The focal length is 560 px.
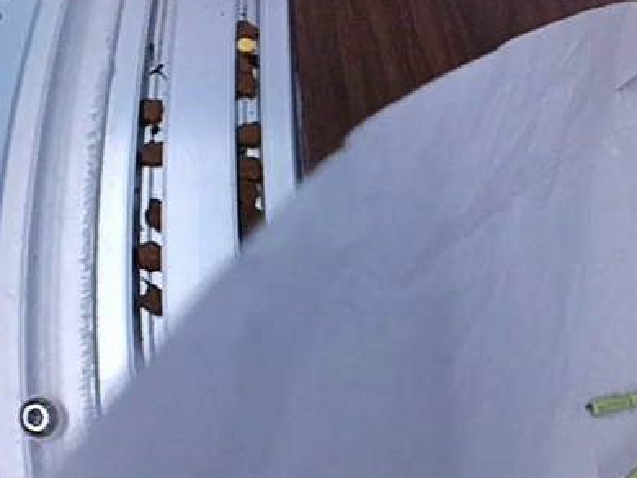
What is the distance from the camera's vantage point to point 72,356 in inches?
5.23

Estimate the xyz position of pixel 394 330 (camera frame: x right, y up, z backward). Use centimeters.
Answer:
(2.1, -2.6, -15.4)

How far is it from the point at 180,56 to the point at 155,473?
0.410 ft

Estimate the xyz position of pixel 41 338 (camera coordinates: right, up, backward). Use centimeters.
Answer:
(-7.3, -2.4, -13.2)

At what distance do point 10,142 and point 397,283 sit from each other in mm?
123

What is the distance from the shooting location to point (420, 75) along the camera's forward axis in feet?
0.624

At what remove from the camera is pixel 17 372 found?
0.127m

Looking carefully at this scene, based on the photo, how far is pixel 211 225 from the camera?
155mm

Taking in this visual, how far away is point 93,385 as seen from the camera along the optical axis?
5.19 inches

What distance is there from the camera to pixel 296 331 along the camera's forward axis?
0.485 feet

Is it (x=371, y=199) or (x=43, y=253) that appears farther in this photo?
(x=371, y=199)

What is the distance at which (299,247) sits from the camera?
0.158 meters

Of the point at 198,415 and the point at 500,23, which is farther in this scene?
the point at 500,23

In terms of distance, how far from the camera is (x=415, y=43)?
0.195 metres

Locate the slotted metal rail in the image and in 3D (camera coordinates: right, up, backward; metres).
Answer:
(84,309), at (-0.063, -0.017, -0.138)

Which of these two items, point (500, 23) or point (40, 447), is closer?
point (40, 447)

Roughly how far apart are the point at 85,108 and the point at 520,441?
16.4cm

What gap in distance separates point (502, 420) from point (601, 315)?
0.181ft
